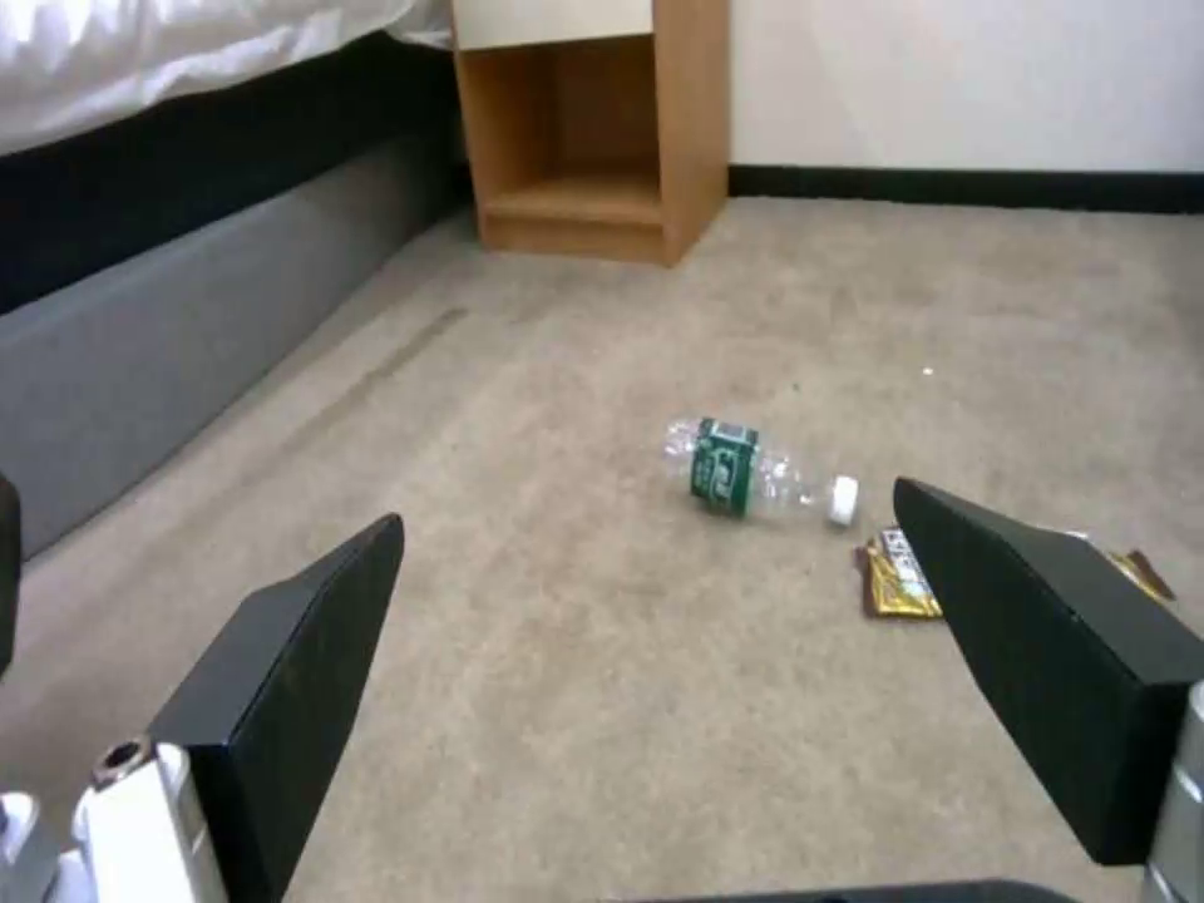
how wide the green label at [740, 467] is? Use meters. 0.055 meters
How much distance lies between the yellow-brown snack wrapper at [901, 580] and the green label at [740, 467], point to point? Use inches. 5.9 inches
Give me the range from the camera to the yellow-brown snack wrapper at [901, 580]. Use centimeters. 50.3 centimeters
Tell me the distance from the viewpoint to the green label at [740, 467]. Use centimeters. 56.1 centimeters
